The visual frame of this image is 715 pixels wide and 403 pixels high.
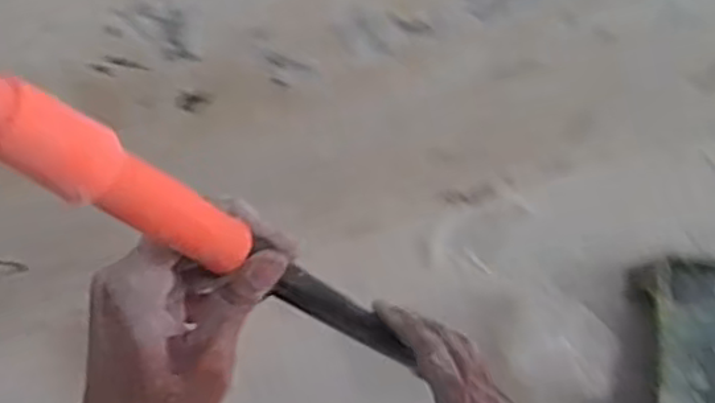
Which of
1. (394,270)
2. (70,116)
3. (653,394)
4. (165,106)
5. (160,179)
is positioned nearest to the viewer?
(70,116)

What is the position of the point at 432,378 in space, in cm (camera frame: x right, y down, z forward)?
(4.5, 11.0, 50.4)

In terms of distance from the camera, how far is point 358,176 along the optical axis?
915 mm

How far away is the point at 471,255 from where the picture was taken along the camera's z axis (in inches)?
40.63

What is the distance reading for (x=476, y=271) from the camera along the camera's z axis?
40.61 inches

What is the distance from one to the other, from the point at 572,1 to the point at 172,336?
54.5 cm

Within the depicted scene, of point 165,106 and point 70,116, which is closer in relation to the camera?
point 70,116

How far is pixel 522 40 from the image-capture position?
2.591 ft

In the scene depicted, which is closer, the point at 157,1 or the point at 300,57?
the point at 157,1

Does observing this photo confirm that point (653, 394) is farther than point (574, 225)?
No

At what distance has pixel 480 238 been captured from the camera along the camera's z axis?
103.5 centimetres

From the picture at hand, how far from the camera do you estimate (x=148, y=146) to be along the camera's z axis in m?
0.69

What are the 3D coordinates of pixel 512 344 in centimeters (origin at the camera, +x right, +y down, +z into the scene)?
(17.2, 16.2, 93.2)

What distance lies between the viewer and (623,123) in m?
1.08

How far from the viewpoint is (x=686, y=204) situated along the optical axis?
1090mm

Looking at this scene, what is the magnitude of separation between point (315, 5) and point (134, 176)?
0.38 metres

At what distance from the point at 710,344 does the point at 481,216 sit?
0.978 feet

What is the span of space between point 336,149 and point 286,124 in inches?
4.10

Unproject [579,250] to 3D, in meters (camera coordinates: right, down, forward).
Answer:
(0.276, 0.062, 1.055)

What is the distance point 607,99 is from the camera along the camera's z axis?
3.393 ft

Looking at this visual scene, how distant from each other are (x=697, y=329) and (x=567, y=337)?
6.22 inches

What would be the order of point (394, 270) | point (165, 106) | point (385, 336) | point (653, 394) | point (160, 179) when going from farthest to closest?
point (394, 270) > point (653, 394) > point (165, 106) > point (385, 336) > point (160, 179)

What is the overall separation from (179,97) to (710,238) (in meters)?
0.74
